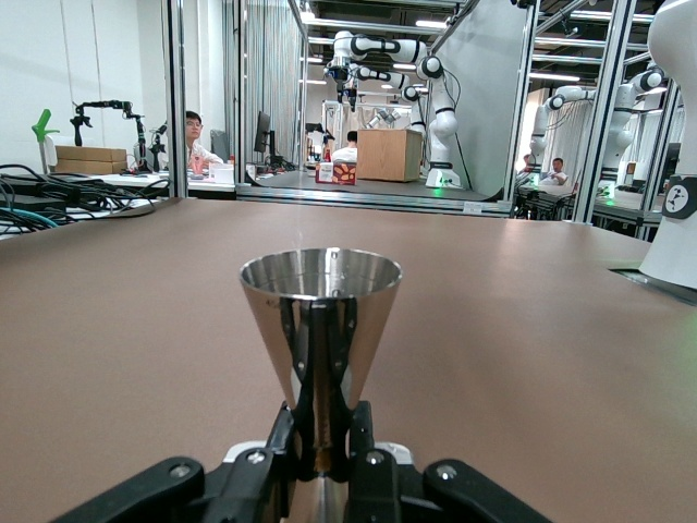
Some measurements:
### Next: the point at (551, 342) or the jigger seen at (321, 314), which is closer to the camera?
the jigger seen at (321, 314)

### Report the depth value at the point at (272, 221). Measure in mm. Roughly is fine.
932 millimetres

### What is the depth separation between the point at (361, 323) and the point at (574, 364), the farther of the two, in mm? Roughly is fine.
226 millimetres

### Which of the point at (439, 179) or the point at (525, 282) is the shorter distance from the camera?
the point at (525, 282)

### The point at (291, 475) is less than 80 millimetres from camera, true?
nope

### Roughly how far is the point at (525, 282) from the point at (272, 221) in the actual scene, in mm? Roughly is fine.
563 millimetres

